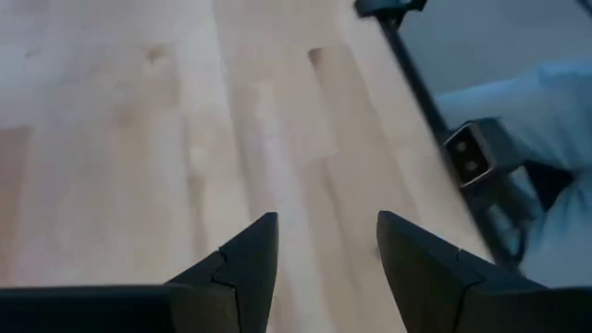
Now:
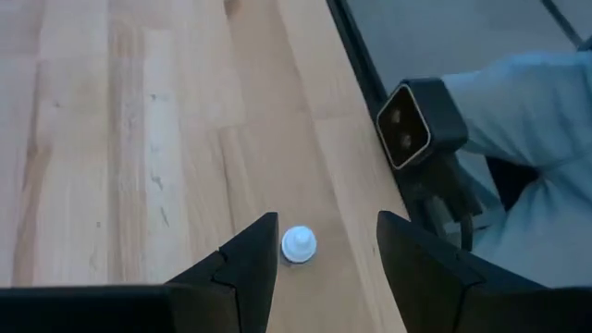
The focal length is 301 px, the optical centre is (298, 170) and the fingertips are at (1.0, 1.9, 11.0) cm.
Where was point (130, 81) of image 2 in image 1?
[248, 124]
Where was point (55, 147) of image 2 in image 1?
[207, 178]
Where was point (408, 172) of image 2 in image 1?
[473, 189]
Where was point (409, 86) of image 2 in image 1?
[472, 125]
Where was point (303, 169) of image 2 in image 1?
[388, 188]
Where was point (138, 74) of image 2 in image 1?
[252, 118]
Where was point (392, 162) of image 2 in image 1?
[459, 181]
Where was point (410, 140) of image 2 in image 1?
[474, 165]
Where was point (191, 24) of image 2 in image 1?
[286, 76]
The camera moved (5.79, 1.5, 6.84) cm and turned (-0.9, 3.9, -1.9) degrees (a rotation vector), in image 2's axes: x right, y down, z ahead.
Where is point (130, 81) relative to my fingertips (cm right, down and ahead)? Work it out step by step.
In image 1: (248, 124)
Lens distortion: small
Corrected for the turn = (248, 124) rotated by (0.9, -3.9, 1.9) degrees = (228, 116)
Disparity in x = 228 - 130 = 98 px
Pixels from centre = 228 - 298 = -70 px
Depth = (focal length * move right - pixels from centre * move ahead) / disparity = (301 * 5.79 - (-70) * 6.84) / 98 = (1742.79 - (-478.8)) / 98 = 2221.59 / 98 = 22.7 cm
Right of the camera = (x - centre x) * depth / focal length = (130 - 298) * 22.7 / 301 = -12.7 cm
Down from the camera = (y - centre y) * depth / focal length = (81 - 170) * 22.7 / 301 = -6.7 cm
From the fingertips = (right, down, depth) - fingertips = (-12.7, -6.7, 22.7) - (1.0, 1.9, 11.0) = (-13.7, -8.6, 11.7) cm
Would the fingertips close on that exact spot? no
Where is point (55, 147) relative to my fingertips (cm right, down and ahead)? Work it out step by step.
In image 1: (207, 178)
Lens distortion: small
Corrected for the turn = (207, 178) rotated by (0.9, -3.9, 1.9) degrees = (184, 170)
Disparity in x = 184 - 55 = 129 px
Pixels from centre = 184 - 298 = -114 px
Depth = (focal length * move right - pixels from centre * move ahead) / disparity = (301 * 5.79 - (-114) * 6.84) / 129 = (1742.79 - (-779.76)) / 129 = 2522.55 / 129 = 19.6 cm
Right of the camera: about -16.1 cm
Down from the camera: about -1.5 cm
From the fingertips = (right, down, depth) - fingertips = (-16.1, -1.5, 19.6) - (1.0, 1.9, 11.0) = (-17.1, -3.4, 8.6) cm
Would the fingertips close on that exact spot? no
